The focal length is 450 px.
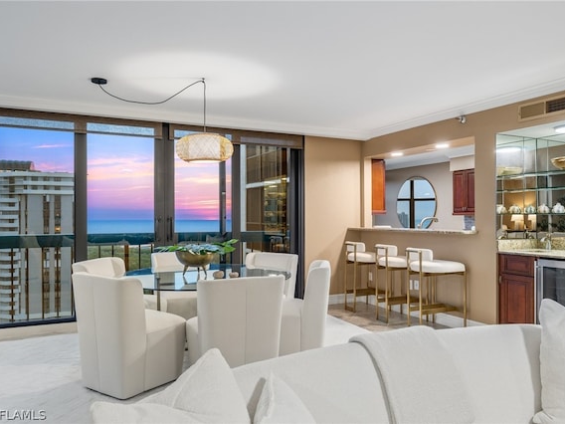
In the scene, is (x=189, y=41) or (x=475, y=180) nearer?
(x=189, y=41)

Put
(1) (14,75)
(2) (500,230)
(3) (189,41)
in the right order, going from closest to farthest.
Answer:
(3) (189,41) → (1) (14,75) → (2) (500,230)

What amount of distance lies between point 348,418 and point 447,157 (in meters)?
8.02

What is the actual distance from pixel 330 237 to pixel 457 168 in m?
3.16

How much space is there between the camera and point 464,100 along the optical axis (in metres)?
4.70

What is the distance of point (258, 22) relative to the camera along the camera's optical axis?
9.32 ft

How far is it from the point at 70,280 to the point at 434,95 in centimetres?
443

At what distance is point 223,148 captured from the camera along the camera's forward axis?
410cm

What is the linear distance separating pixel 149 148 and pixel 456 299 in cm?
401

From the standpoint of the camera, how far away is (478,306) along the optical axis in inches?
190

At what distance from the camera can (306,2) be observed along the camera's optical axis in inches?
101

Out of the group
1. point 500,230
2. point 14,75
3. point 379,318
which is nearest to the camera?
point 14,75

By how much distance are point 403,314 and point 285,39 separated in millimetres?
3913

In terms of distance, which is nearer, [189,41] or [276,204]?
[189,41]

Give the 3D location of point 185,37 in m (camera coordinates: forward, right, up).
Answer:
(3.08, -0.66, 1.19)

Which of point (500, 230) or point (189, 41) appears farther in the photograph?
point (500, 230)

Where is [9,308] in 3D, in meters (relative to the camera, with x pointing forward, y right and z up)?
(4.93, -2.93, -1.03)

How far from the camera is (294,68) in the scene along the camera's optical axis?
373 centimetres

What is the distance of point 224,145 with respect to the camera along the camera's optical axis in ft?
13.5

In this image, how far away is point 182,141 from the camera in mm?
4086

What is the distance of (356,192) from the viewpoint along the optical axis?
22.0 ft

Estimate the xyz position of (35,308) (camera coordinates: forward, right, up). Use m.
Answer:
(5.06, -2.73, -1.06)

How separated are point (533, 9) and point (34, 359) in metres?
4.58
